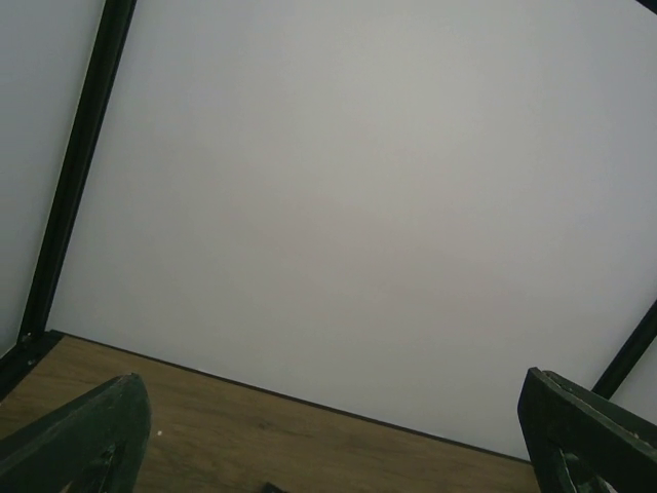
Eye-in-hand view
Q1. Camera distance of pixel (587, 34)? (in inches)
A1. 27.7 inches.

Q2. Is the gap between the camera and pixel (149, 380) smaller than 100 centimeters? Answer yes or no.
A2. Yes.

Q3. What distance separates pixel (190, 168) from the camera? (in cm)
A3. 68.6 centimeters.

